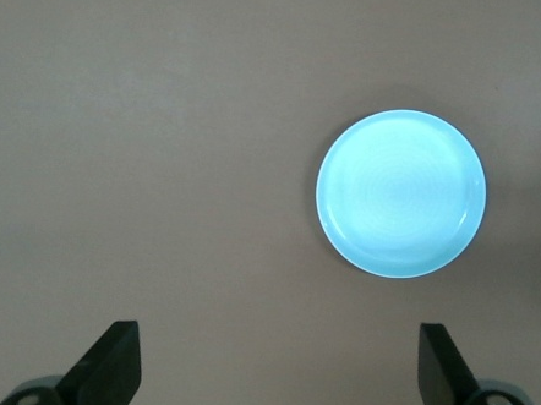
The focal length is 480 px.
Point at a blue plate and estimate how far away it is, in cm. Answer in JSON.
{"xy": [400, 190], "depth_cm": 53.7}
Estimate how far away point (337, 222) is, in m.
0.538
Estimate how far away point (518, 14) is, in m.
0.525
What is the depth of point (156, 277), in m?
0.548
